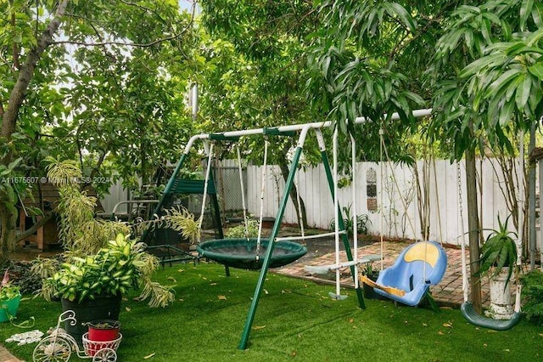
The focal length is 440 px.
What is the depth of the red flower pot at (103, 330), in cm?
275.8
